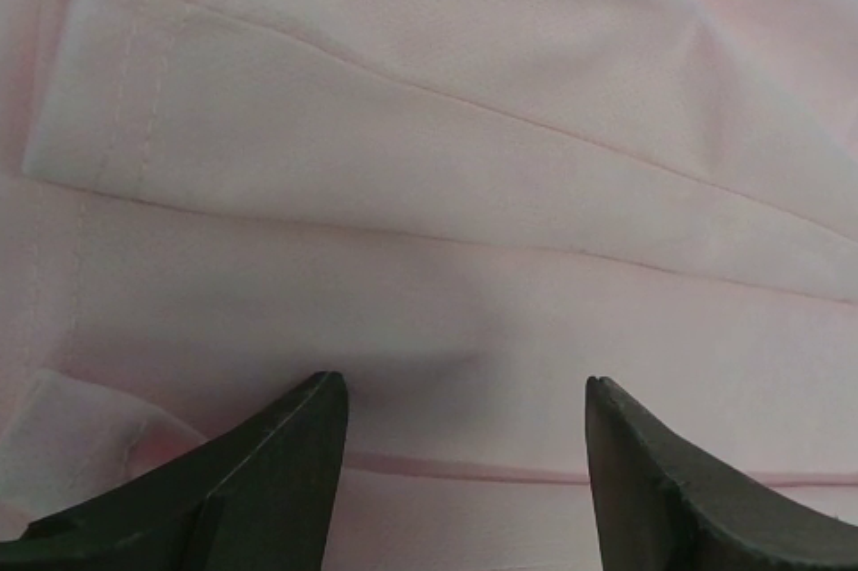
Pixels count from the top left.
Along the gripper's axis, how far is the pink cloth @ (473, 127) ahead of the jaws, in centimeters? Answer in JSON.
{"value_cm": 5.0}

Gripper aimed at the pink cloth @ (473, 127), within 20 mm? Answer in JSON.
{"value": false}

